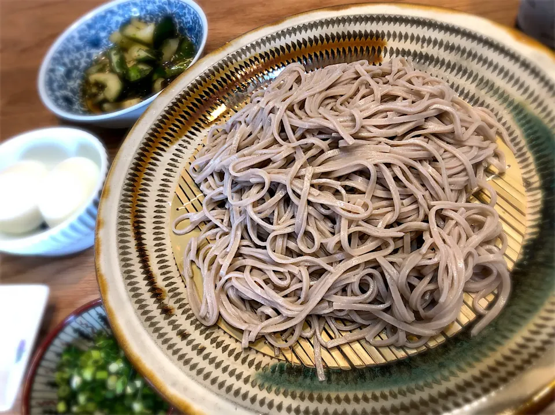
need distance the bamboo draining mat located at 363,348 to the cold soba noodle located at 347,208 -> 6.8 cm.
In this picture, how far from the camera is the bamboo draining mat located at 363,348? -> 20.4 cm.
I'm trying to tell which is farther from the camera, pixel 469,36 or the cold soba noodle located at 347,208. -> Pixel 469,36.
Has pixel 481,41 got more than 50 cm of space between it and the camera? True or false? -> False.
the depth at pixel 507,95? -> 23.7 cm.
